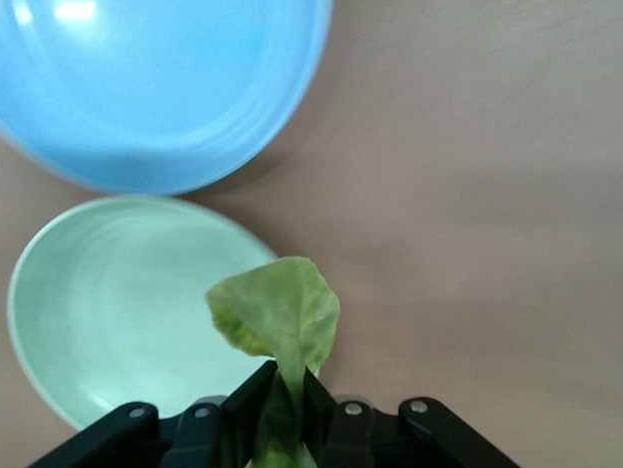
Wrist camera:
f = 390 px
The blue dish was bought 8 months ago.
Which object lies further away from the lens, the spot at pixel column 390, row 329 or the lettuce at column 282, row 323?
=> spot at pixel column 390, row 329
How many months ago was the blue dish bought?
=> 8 months ago
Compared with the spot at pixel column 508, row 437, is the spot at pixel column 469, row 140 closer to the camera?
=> yes
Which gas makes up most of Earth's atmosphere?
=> Nitrogen makes up most of Earth's atmosphere.
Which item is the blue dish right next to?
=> The blue dish is right next to the pale green dish.
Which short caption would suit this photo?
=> A gripper holding a green leaf beside two round dishes.
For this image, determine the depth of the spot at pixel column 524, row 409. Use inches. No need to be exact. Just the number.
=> 10
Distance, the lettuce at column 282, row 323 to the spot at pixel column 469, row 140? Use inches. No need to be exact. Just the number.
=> 6
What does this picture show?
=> A black gripper holds a green leaf near a blue dish and a pale green dish on a brownish surface.
